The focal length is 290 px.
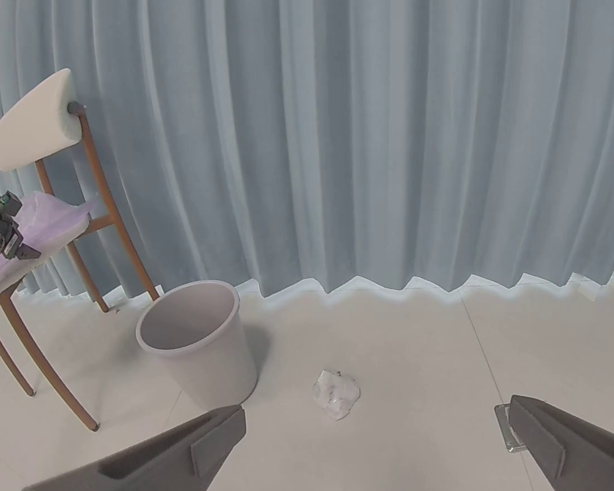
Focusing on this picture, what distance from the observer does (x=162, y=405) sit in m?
0.659

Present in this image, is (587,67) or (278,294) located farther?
(278,294)

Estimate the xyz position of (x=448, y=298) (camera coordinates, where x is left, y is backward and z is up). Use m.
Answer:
(-0.449, -0.834, -0.167)

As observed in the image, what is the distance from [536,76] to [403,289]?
0.741m

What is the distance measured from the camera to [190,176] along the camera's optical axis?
82.4 centimetres

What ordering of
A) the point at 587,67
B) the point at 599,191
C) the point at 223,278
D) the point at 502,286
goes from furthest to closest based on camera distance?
the point at 223,278 → the point at 502,286 → the point at 599,191 → the point at 587,67

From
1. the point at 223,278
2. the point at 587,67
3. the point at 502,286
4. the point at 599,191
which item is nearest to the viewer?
the point at 587,67

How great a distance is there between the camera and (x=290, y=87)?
0.716 metres

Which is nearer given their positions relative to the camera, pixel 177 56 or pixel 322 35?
pixel 322 35

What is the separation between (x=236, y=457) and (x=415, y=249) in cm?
71.4

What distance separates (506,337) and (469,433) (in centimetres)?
32.4

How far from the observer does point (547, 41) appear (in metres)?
0.451

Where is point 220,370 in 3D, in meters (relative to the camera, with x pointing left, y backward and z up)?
(0.185, -0.561, -0.247)

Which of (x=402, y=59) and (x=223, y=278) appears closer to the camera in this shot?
(x=402, y=59)

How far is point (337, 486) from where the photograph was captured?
1.417 ft

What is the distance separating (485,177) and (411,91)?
30.6 centimetres

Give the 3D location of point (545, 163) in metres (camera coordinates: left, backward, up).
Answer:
(-0.611, -0.579, 0.234)

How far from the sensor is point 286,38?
0.659m

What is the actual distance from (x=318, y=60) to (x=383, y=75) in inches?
6.07

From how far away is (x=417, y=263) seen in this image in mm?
847

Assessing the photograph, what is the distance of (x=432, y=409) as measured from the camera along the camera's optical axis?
0.524 metres

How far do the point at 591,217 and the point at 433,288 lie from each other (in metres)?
0.567

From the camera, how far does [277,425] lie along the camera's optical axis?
1.876ft
